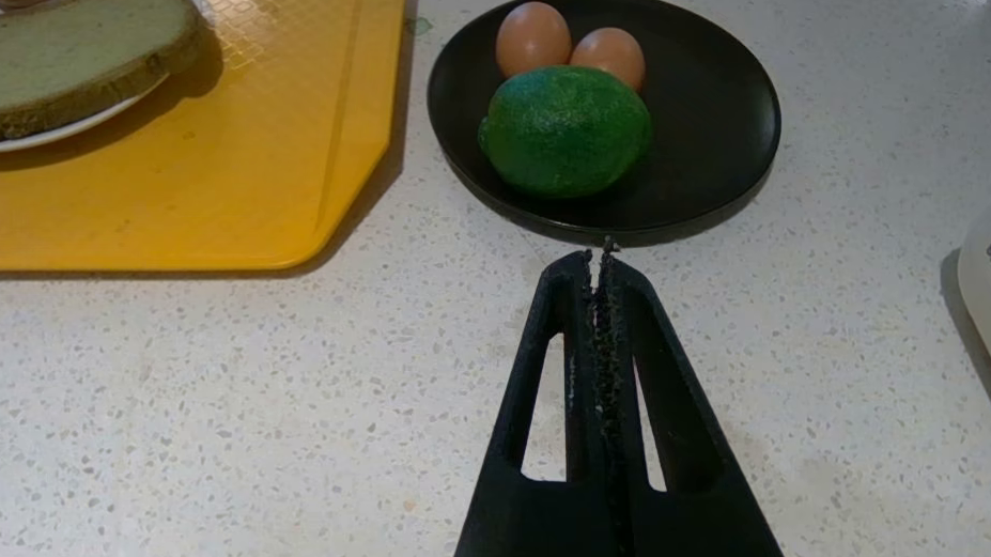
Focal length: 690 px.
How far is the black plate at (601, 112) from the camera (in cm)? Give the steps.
Physical size ≈ 19.9 cm
Edges: (429, 112), (779, 112)
Size in pixels = 779 - 429 = 350 px
Depth = focal length · physical size / size in pixels = 690 · 19.9 / 350 = 39.2 cm
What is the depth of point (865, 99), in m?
0.430
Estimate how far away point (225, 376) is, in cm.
31.0
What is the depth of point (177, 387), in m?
0.306
